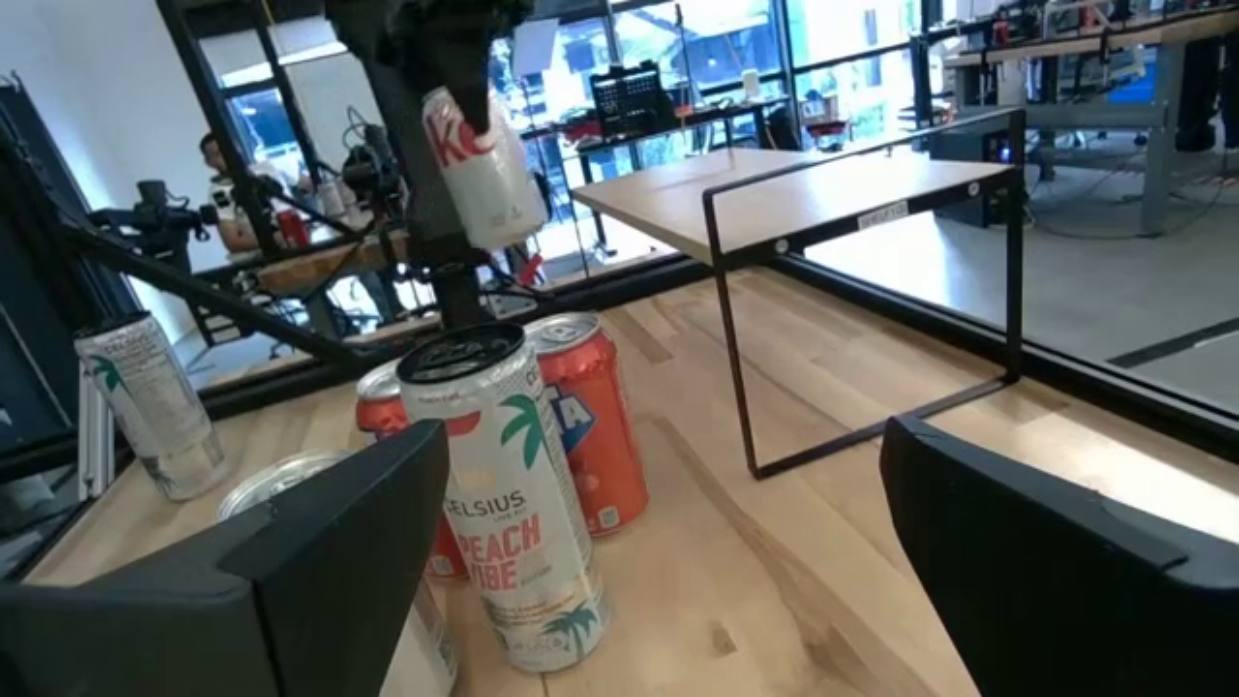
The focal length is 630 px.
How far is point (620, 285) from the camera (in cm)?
76.5
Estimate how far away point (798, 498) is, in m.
0.365
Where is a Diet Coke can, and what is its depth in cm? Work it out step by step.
Position in the image: (479, 157)
Edge pixels: (444, 178), (522, 149)
Apparent size = sqrt((522 - 444)**2 + (178 - 149)**2) = 83 px
True size ~ 6.3 cm
Depth = focal length * true size / apparent size = 630 * 6.3 / 83 = 47.8 cm
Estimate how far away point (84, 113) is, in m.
3.027
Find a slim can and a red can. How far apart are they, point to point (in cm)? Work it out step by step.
Slim can: pixel (130, 364), depth ~ 52.7 cm
Red can: pixel (574, 347), depth ~ 32.9 cm
Difference across the image ~ 39.0 cm
Depth difference = 52.7 - 32.9 = 19.8 cm
Total distance = sqrt(difference across the image**2 + depth difference**2) = sqrt(39.0**2 + 19.8**2) = 43.7 cm
